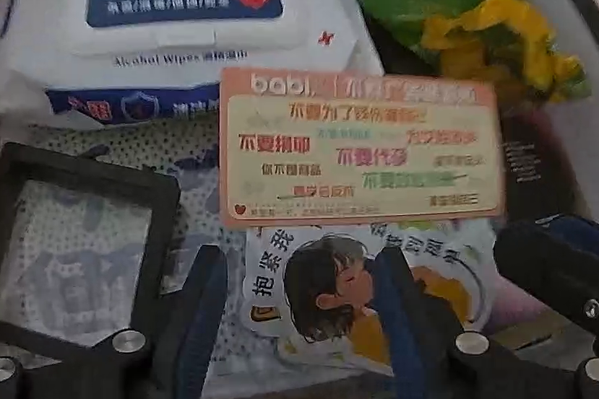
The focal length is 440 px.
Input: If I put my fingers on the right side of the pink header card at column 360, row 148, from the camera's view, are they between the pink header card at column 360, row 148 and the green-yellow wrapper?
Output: yes
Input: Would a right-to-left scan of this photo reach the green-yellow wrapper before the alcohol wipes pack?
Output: yes
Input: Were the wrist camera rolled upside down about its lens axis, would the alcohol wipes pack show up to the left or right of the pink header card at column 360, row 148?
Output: right
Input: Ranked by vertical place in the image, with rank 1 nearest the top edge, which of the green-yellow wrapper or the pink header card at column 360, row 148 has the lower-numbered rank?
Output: the green-yellow wrapper
